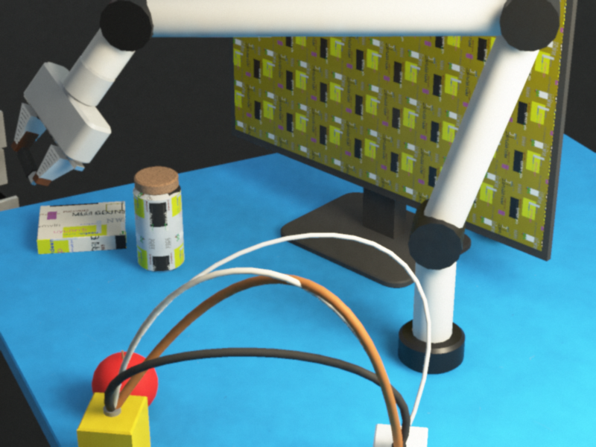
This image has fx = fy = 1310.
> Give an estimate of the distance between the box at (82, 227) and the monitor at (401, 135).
0.45 meters
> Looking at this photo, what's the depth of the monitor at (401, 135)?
1.65 meters
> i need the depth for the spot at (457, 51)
1.54 meters
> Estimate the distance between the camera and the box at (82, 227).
1.75 meters
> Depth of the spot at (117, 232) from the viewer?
1.74 meters
